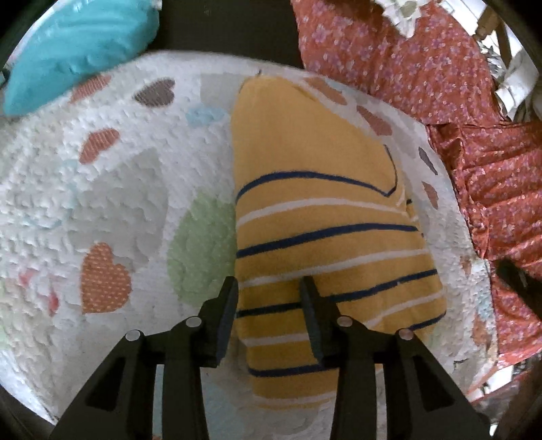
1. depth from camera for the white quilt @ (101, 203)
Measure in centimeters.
15.3
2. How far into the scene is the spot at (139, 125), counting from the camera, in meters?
0.202
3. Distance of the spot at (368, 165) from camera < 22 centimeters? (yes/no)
Yes.
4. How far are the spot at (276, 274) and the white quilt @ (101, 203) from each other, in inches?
7.0
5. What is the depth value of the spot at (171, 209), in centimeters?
16.9
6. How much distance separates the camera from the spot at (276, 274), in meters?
0.119
